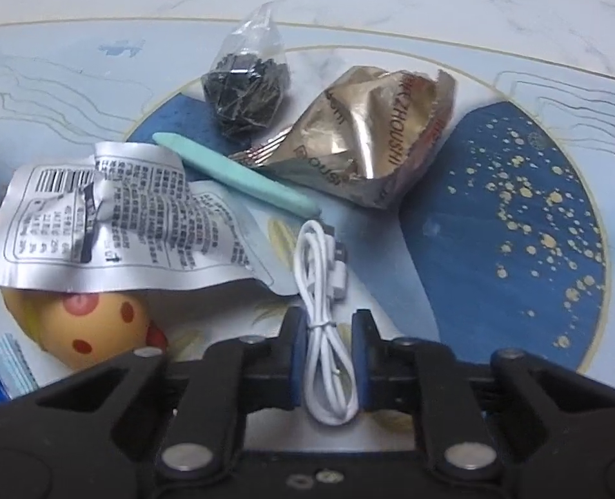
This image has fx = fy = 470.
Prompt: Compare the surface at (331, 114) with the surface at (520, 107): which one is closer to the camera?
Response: The surface at (331, 114).

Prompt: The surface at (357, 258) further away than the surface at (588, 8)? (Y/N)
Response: N.

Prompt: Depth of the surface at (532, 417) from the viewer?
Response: About 6.8 centimetres.

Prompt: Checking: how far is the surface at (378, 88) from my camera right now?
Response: About 18.4 centimetres.

